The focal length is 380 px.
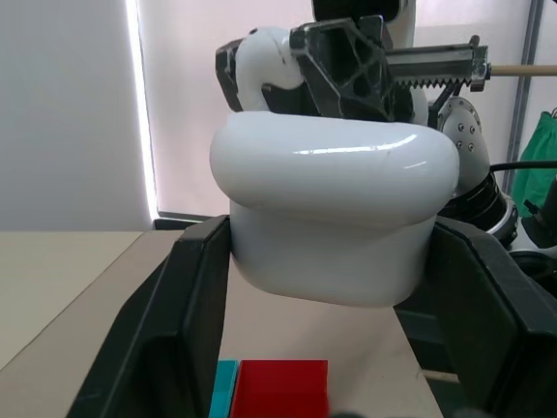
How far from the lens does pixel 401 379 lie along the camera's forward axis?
0.332 meters

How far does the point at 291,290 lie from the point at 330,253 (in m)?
0.015

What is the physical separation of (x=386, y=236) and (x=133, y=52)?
1.137 meters

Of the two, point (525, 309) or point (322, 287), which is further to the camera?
point (322, 287)

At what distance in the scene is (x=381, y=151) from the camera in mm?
73

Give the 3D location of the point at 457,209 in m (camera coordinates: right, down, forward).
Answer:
(0.137, 0.000, 0.285)

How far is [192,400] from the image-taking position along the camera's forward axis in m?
0.068

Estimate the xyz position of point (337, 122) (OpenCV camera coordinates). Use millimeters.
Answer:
(13, -18, 80)

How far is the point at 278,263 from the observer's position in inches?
3.72

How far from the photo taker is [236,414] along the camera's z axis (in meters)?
0.282

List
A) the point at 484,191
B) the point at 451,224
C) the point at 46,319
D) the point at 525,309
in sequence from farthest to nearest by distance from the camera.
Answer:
1. the point at 46,319
2. the point at 484,191
3. the point at 451,224
4. the point at 525,309

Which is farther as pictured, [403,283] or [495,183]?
[495,183]

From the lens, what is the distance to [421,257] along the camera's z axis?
0.089 m

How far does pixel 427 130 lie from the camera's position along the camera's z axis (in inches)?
3.01

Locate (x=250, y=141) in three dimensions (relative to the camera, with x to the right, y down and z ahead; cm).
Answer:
(-0.6, -1.4, 7.9)

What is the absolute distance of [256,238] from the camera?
9.3cm

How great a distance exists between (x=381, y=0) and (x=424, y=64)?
0.109ft

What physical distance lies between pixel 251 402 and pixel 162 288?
10.68 inches

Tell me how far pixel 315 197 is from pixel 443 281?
0.035 meters

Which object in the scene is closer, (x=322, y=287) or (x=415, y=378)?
(x=322, y=287)

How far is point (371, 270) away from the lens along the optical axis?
0.292 feet

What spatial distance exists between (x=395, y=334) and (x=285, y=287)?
0.338 metres

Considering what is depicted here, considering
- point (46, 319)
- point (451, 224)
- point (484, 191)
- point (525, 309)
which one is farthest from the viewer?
point (46, 319)
